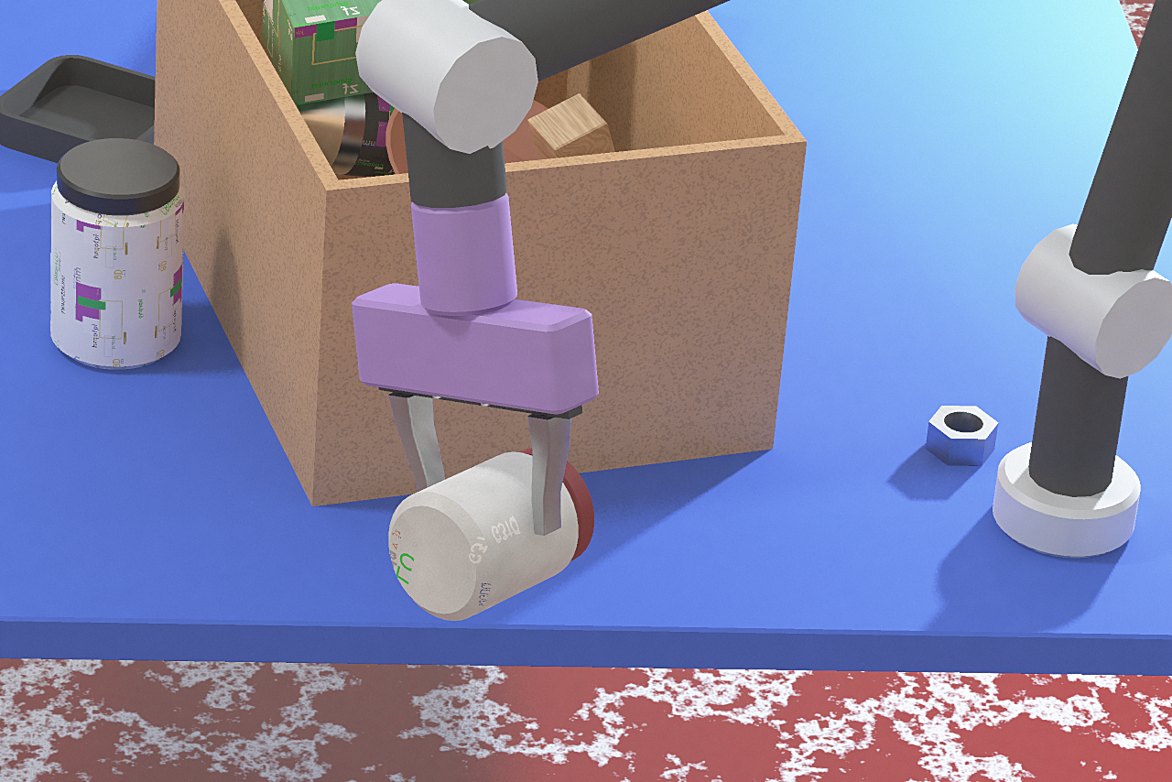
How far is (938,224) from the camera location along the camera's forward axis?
299.3 centimetres

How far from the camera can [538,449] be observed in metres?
2.320

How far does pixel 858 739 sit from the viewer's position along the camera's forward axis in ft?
11.883

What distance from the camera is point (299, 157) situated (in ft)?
8.446

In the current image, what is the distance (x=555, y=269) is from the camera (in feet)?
8.554

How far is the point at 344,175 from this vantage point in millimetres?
2987

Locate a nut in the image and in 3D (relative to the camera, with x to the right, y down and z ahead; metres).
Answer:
(961, 435), at (0.235, 0.028, 2.724)

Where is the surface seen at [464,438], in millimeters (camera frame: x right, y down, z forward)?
(-74, 29, 2651)

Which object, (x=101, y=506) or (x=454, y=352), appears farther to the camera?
(x=101, y=506)

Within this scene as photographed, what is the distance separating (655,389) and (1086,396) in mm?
267

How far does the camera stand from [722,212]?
8.613 ft

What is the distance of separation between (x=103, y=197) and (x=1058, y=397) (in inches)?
23.58

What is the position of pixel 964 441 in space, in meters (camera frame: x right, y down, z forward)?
(0.237, 0.032, 2.722)

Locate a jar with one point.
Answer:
(116, 254)

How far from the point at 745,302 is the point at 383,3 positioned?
0.450m

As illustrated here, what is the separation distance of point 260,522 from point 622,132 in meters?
0.441

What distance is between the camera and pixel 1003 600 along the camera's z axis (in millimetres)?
2608

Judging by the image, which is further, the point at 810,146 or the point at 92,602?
the point at 810,146
